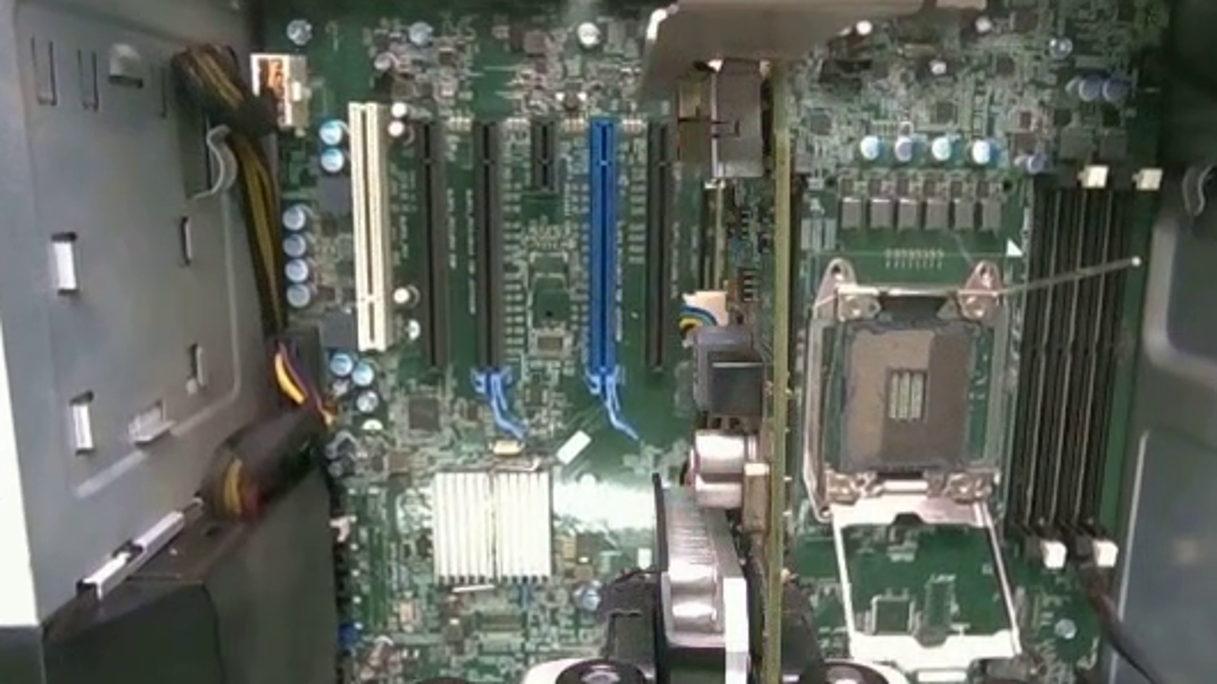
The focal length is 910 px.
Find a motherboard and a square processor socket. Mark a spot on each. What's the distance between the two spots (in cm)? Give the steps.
Motherboard: at (522, 269), depth ≈ 32.9 cm
Square processor socket: at (905, 370), depth ≈ 34.2 cm
Gap in the image plane ≈ 14.8 cm
Depth gap = 34.2 - 32.9 = 1.3 cm
Straight-line distance = √(gap in the image plane² + depth gap²) = √(14.8² + 1.3²) = 14.9 cm
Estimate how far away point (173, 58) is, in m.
0.25
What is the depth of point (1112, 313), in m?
0.34
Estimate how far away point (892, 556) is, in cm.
35.7
